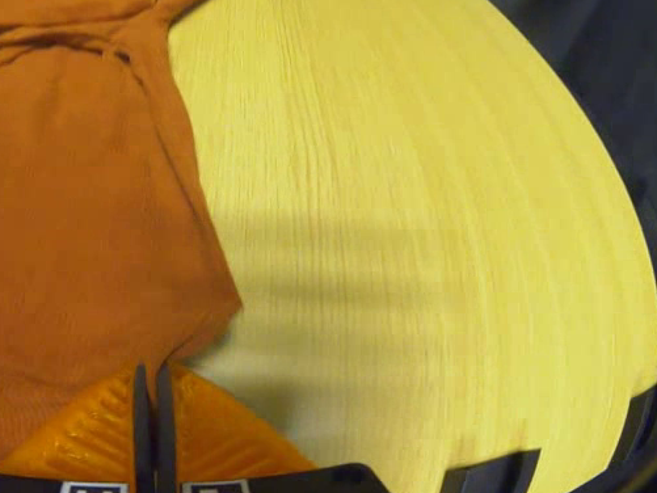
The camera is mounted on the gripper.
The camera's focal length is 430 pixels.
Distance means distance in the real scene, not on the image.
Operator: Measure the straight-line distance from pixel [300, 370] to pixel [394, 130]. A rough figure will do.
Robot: Approximately 8 inches.
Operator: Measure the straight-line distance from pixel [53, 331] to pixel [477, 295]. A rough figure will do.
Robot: Approximately 9 inches.
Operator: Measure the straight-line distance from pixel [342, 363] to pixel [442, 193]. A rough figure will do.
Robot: Approximately 5 inches.
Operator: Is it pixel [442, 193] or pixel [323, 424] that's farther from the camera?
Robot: Pixel [442, 193] sits farther back.
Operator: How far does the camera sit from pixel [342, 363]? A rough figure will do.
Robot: Roughly 8 inches from the viewpoint.
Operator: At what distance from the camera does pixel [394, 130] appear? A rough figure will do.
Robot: Roughly 11 inches from the viewpoint.
